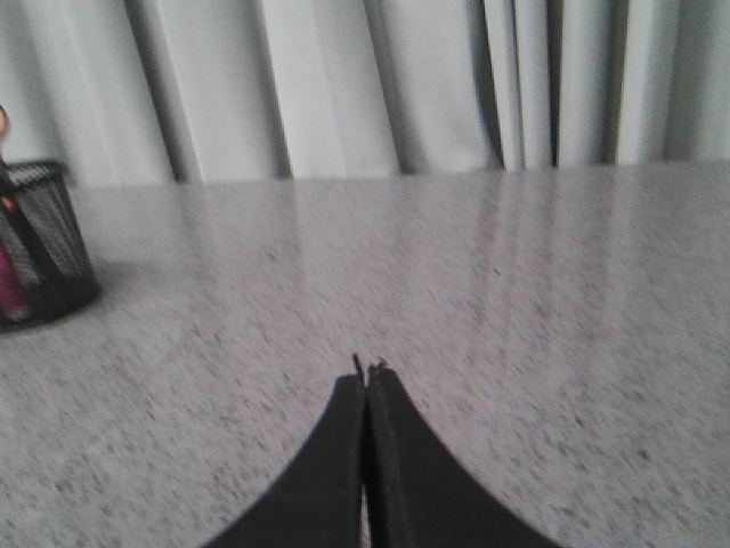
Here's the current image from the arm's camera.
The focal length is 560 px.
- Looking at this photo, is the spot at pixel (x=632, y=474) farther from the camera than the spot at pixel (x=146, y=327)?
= No
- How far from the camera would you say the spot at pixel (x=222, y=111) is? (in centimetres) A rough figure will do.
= 66
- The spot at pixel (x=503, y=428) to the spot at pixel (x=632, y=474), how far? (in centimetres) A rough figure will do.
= 5
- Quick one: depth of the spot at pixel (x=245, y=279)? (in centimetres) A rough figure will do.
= 40
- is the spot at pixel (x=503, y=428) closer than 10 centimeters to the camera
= No
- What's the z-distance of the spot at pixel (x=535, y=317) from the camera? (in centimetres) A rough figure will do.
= 32
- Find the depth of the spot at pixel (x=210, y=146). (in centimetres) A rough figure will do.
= 68
